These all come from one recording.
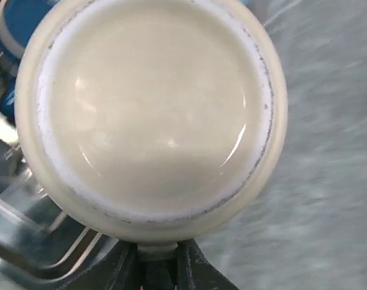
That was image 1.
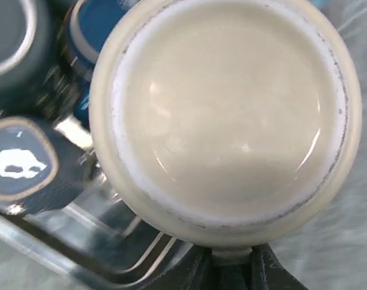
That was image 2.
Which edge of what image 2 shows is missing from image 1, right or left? left
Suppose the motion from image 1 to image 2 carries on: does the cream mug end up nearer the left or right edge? right
